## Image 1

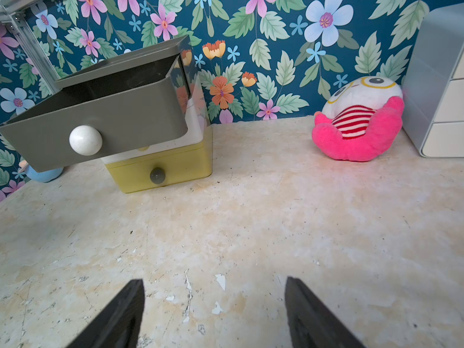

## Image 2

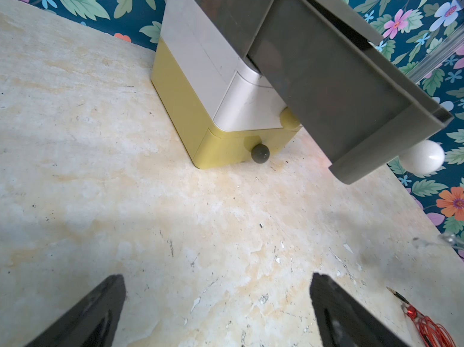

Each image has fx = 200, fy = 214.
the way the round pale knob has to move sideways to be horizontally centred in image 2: left.
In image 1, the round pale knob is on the left.
